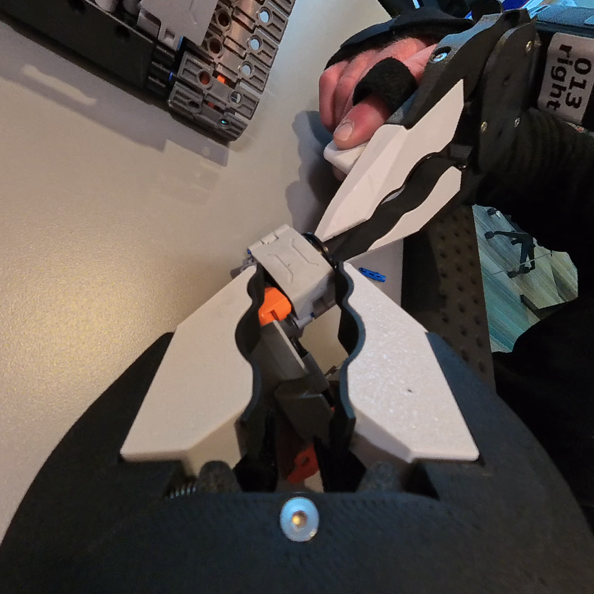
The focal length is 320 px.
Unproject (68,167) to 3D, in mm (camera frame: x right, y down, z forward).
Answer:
(-96, -55, 137)

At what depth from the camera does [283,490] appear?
0.143 meters

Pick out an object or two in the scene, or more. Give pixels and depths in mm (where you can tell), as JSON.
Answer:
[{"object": "pale table", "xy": [46, 248], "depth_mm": 122}, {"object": "tracked brick model", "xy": [218, 23]}, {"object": "grey motor block", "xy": [288, 254], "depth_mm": 147}, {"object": "black perforated plate", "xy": [451, 289], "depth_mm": 263}]

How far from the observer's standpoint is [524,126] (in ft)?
1.020

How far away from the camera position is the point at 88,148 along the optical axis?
14.4cm

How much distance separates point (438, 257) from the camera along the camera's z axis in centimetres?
27.3

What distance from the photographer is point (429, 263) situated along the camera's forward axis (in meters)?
0.260

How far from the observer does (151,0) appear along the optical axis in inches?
4.85

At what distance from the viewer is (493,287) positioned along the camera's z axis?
2358 millimetres

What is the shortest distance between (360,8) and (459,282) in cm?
39.4

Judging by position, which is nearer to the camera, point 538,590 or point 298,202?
point 538,590

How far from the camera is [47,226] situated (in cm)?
12.5

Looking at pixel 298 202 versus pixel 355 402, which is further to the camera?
pixel 298 202

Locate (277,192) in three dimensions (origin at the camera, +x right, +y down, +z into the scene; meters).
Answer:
(-0.012, -0.068, 0.208)

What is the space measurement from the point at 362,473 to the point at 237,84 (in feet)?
0.610

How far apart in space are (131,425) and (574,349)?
14.35 inches

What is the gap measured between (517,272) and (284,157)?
3.061 m

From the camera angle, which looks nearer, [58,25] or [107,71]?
[58,25]
